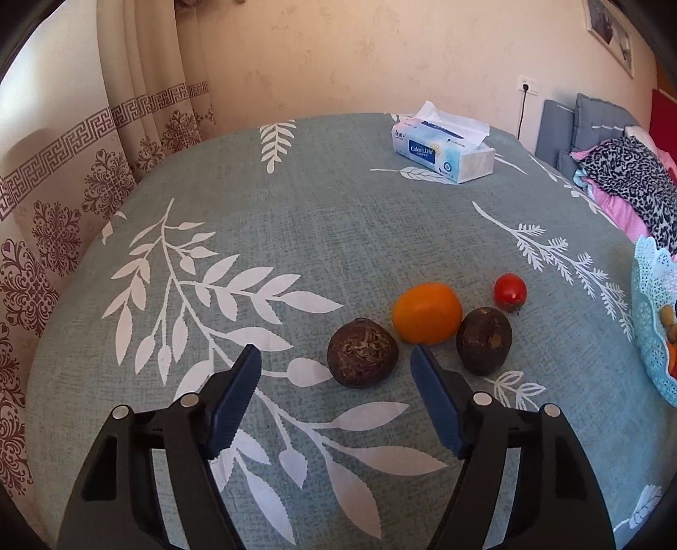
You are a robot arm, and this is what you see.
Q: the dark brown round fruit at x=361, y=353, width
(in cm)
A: 3.8
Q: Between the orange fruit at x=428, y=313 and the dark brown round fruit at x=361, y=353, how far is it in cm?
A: 4.2
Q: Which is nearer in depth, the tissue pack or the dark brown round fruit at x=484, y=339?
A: dark brown round fruit
